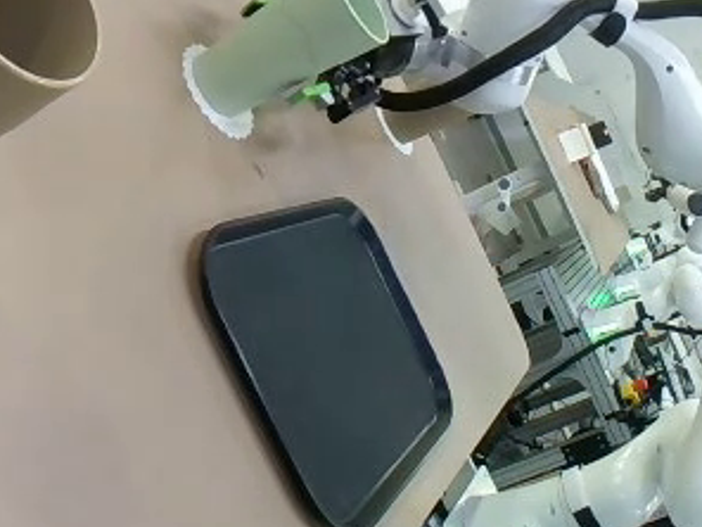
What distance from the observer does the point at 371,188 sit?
992 millimetres

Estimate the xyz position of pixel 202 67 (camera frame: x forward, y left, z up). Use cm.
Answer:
(75.0, 13.4, 17.5)

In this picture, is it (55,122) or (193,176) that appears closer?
(55,122)

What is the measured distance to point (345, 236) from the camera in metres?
0.868

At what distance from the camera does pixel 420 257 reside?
1.036 m

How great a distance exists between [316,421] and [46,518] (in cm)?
29.4

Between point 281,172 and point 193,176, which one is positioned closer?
point 193,176

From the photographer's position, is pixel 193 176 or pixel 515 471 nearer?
pixel 193 176

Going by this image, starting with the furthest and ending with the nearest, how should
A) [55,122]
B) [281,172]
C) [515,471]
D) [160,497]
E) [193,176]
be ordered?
[515,471], [281,172], [193,176], [55,122], [160,497]

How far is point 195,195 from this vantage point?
0.664m

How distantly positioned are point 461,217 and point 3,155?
85.1 centimetres

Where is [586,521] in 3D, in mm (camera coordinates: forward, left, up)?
(1103, -319, -351)

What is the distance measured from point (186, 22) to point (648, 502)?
827 mm

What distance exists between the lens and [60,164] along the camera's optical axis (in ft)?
1.769

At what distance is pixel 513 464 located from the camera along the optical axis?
2.825 metres

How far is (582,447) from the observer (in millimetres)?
2695

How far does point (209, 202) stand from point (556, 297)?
215.8 centimetres

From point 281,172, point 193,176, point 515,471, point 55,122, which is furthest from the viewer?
point 515,471

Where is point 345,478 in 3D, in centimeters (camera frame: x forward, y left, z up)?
(67.4, 0.7, -17.1)

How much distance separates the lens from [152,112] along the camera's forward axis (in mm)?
656

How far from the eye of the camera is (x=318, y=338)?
0.737 m

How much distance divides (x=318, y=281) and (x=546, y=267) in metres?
2.332

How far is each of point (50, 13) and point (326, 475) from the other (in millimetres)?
418
